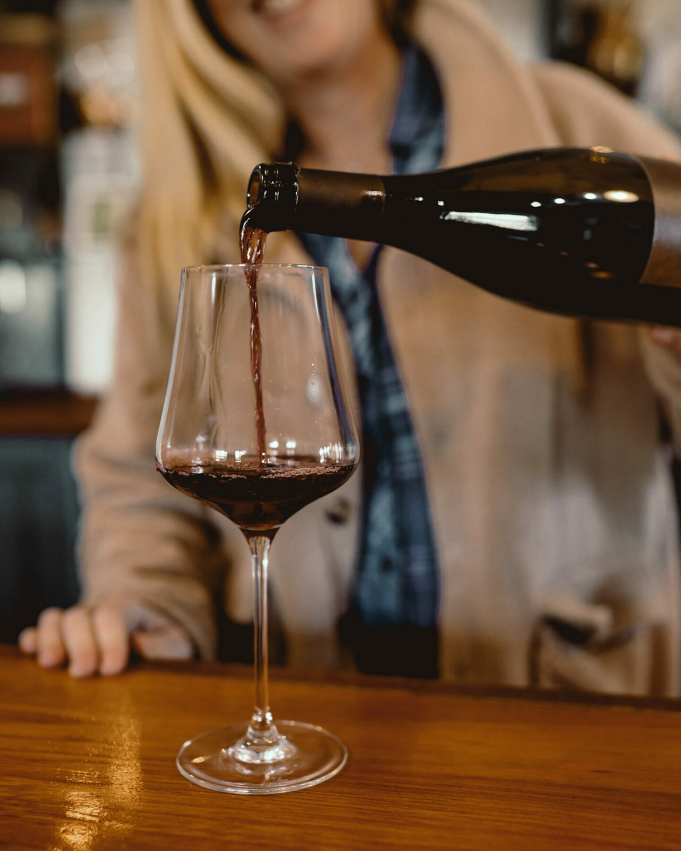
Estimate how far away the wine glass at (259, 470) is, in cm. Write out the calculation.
Edge pixels: (256, 266), (256, 794)
Real span ~ 32.9 cm
Span in pixels = 794 - 266 = 528 px
Focal length ~ 830 px
Depth = focal length * real span / span in pixels = 830 * 32.9 / 528 = 51.7 cm
